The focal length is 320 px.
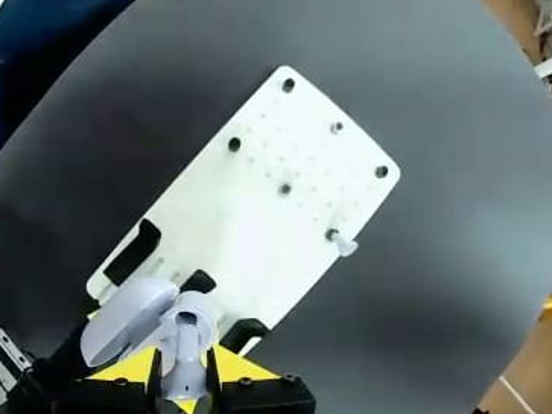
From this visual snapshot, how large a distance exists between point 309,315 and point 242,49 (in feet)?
0.89

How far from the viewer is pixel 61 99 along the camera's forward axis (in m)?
0.28

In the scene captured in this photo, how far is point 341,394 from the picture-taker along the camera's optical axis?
0.980 feet

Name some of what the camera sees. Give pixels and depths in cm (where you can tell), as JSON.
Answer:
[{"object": "open earbud case", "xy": [190, 331]}, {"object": "raised lid", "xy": [125, 314], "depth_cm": 10.2}]

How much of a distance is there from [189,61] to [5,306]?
34.1cm

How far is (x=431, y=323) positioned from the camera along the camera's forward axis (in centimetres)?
31.6

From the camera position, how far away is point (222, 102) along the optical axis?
29.8 centimetres

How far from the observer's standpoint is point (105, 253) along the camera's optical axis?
0.28m

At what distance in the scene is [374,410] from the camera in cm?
30.4

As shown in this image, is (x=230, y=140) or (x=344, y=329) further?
(x=344, y=329)

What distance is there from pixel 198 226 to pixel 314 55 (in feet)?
0.70

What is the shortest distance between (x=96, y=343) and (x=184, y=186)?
0.20 meters

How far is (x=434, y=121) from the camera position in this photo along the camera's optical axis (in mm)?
329

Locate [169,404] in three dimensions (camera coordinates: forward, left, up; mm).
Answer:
(274, 100, -203)

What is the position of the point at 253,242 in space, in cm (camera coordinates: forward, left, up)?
(28.8, 2.0, -3.2)

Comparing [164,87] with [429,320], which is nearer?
[164,87]

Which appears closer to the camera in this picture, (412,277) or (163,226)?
(163,226)

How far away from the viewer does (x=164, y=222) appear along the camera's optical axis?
278 mm
